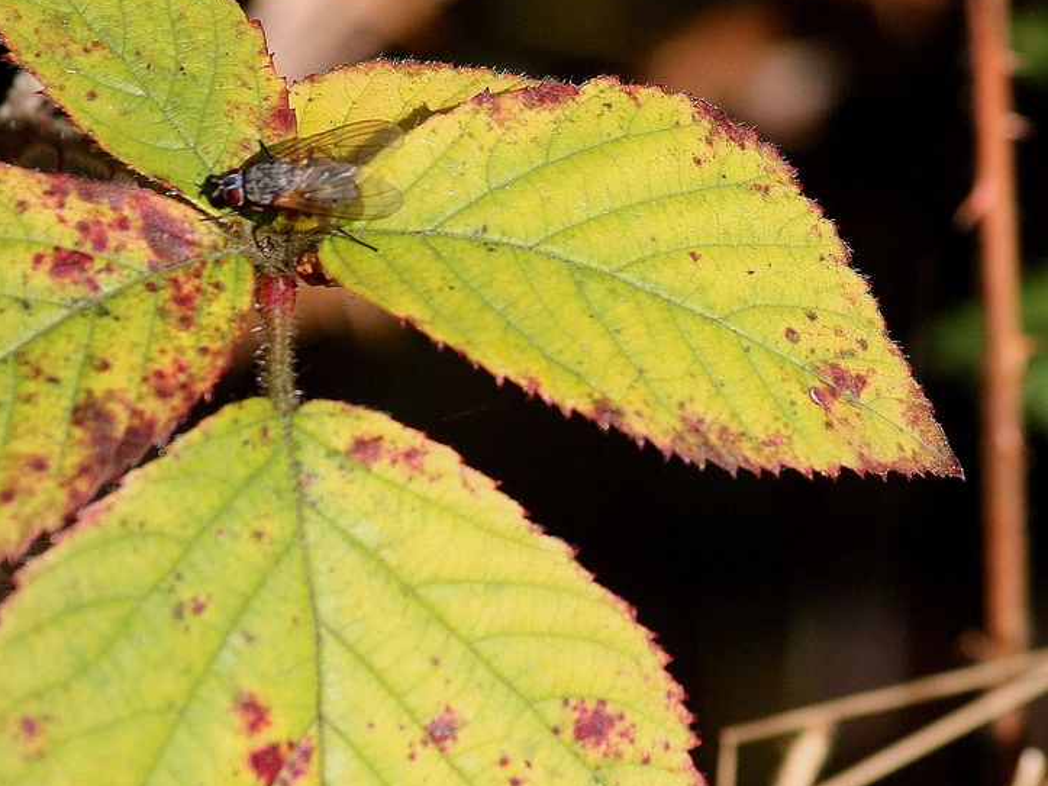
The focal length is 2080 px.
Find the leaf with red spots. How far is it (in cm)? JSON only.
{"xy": [638, 276], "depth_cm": 9.9}
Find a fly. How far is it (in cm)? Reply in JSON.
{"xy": [315, 176], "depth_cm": 9.8}
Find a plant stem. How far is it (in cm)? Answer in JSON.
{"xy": [279, 337], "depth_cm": 9.8}
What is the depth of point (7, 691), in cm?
8.7
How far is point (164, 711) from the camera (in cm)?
8.9
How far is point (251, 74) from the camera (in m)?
0.10
